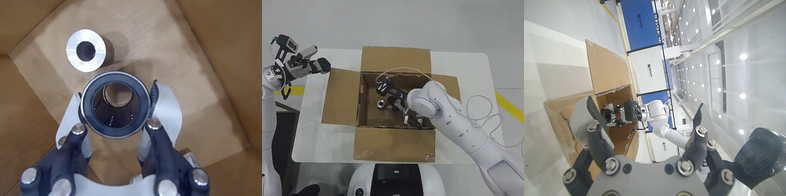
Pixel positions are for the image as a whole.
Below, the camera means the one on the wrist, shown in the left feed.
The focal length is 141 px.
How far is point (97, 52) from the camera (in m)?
0.126
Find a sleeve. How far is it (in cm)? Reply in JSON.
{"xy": [114, 120], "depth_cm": 11.5}
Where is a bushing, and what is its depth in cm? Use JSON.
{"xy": [89, 50], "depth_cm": 13.9}
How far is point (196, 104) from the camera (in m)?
0.169
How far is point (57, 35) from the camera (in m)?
0.176
